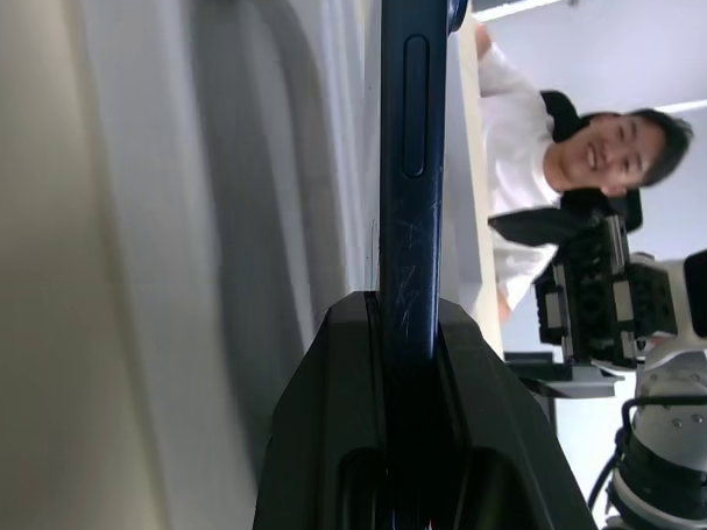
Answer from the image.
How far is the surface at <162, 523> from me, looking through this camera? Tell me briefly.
The surface at <162, 523> sits about 88 millimetres away.
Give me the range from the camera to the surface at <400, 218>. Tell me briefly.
Estimated at 67 millimetres.
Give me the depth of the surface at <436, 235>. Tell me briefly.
About 68 millimetres from the camera.
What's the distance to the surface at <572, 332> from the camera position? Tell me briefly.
I'd say 255 millimetres.
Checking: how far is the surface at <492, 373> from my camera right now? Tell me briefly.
It's 68 millimetres away.
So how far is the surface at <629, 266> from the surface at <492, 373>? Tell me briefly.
It's about 200 millimetres.
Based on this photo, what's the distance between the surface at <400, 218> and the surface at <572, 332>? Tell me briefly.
Around 225 millimetres.
